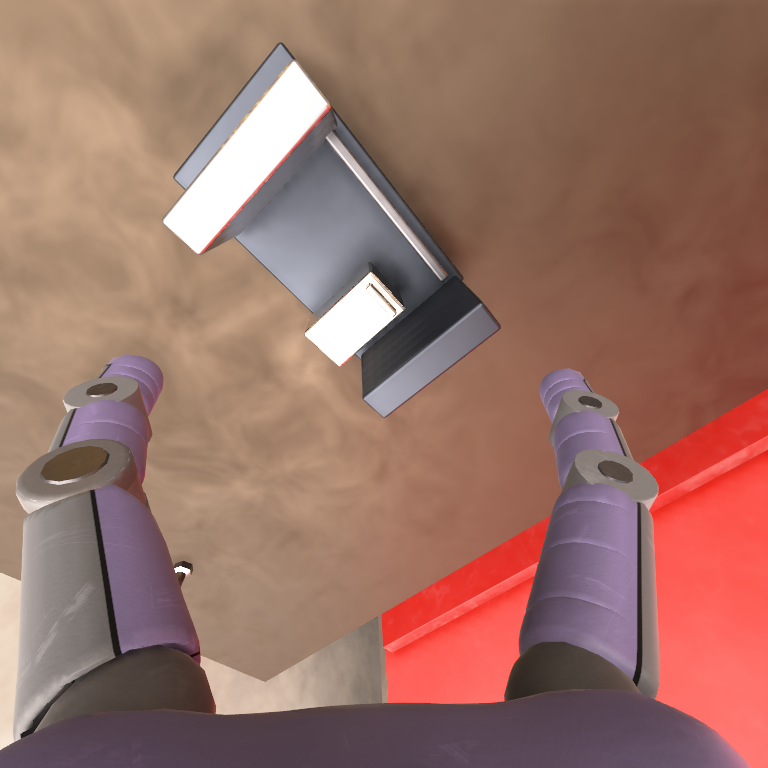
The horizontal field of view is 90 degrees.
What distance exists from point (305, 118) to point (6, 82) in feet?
0.58

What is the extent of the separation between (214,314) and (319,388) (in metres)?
0.09

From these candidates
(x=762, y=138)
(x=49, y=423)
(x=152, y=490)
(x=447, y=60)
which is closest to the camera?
(x=447, y=60)

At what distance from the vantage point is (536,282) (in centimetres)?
25.4

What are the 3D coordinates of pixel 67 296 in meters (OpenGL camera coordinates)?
(-0.197, 0.055, -0.239)

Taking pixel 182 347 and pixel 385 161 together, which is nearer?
pixel 385 161

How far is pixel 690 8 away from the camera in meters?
0.19

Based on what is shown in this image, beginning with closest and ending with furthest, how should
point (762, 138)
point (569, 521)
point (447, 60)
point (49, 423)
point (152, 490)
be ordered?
1. point (569, 521)
2. point (447, 60)
3. point (762, 138)
4. point (49, 423)
5. point (152, 490)

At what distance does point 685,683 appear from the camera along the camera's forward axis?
487mm

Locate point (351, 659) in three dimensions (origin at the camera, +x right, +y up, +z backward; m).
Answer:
(-0.111, -0.939, -1.303)

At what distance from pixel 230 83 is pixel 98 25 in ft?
0.20

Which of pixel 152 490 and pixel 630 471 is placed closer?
pixel 630 471

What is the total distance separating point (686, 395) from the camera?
0.31 metres

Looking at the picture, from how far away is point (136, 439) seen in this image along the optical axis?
3.71 inches

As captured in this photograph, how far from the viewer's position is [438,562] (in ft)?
1.27

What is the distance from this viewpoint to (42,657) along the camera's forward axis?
0.159 ft

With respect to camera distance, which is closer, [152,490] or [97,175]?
[97,175]

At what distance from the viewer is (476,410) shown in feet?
0.98

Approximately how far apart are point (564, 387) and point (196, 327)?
0.23 metres

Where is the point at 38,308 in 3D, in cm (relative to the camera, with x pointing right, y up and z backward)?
(-21.8, 4.8, -24.1)

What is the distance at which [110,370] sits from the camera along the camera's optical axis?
0.381ft

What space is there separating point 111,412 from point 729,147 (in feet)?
1.08

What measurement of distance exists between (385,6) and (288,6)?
46 millimetres
